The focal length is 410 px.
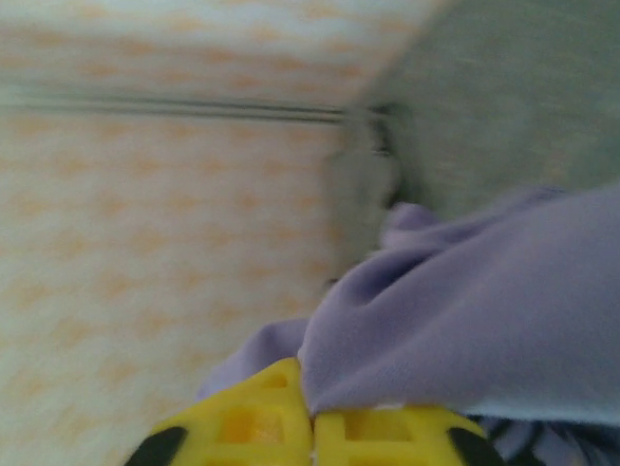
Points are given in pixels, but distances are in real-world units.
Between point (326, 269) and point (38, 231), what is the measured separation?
0.515 metres

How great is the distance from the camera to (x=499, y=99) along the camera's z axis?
488 mm

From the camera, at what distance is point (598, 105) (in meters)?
0.382

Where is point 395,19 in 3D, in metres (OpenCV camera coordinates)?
(0.132, -0.329, 0.626)

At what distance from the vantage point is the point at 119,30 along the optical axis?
58.7 cm

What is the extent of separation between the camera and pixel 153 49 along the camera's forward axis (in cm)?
63.8

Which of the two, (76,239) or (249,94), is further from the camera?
(249,94)

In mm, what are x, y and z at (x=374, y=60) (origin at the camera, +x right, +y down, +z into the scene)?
(115, -307, 728)

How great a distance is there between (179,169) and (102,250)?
197 millimetres

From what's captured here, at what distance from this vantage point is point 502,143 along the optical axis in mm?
489

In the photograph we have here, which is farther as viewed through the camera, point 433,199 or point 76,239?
point 76,239

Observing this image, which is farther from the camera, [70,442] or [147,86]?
[147,86]

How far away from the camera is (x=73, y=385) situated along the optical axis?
652 millimetres

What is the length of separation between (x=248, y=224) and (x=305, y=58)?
1.058 feet

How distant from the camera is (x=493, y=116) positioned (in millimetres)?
497

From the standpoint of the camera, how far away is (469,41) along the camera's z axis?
1.724 ft

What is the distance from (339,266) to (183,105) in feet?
1.451
